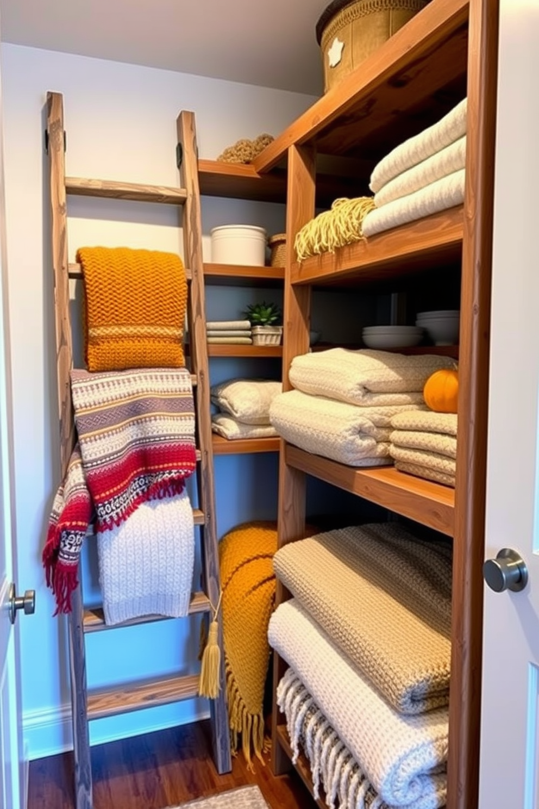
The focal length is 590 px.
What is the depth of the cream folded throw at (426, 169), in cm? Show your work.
Opposite edges: (375, 205), (466, 150)
True span: about 19.7 cm
Span in pixels = sqrt((466 - 375)^2 + (205 - 150)^2) = 106 px
Depth = focal length * true span / span in pixels = 590 * 19.7 / 106 = 109.7 cm
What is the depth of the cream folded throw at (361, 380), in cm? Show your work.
Opposite edges: (293, 358), (454, 369)
True span: about 38.3 cm
Span in pixels = sqrt((454 - 293)^2 + (369 - 358)^2) = 161 px
Depth = focal length * true span / span in pixels = 590 * 38.3 / 161 = 140.4 cm
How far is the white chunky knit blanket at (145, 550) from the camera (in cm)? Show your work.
Opposite edges: (149, 501), (148, 616)
True span: about 33.7 cm
Span in pixels = sqrt((149 - 148)^2 + (616 - 501)^2) = 115 px
Depth = focal length * true span / span in pixels = 590 * 33.7 / 115 = 172.9 cm
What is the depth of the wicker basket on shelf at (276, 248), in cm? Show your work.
Opposite edges: (278, 233), (278, 267)
True span: about 11.4 cm
Span in pixels = 267 - 233 = 34 px
Depth = focal length * true span / span in pixels = 590 * 11.4 / 34 = 197.8 cm
